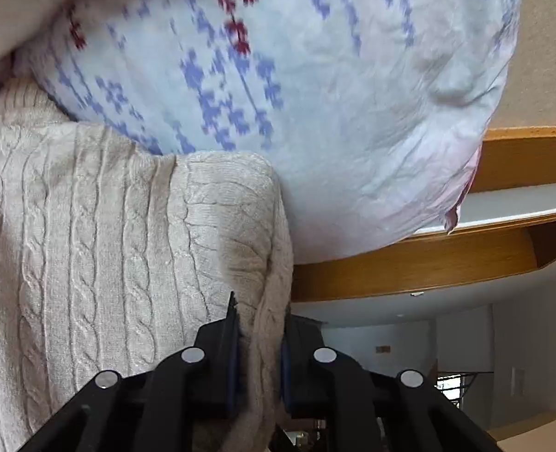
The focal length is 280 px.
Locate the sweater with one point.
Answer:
(86, 254)

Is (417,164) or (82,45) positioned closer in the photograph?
(82,45)

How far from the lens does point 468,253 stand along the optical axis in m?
1.244

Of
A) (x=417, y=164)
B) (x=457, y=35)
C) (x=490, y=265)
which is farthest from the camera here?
(x=490, y=265)

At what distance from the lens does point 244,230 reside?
0.119 m

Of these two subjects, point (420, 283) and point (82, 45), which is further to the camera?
point (420, 283)

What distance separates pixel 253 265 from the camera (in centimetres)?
11.3

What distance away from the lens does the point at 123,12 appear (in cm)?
9.3

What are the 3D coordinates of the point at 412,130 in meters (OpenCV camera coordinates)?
(0.099, -0.069, 0.182)

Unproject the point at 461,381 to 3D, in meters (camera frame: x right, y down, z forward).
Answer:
(2.388, 1.951, 2.652)

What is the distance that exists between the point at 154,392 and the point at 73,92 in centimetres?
15.9

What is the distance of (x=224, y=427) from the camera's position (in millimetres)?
75

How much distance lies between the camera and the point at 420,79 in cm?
14.6

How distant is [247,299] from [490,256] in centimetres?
156.3

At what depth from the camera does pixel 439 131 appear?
188 mm

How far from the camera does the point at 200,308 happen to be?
4.07 inches

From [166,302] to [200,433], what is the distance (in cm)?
5.3

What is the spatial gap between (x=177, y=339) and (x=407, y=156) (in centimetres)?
19.4
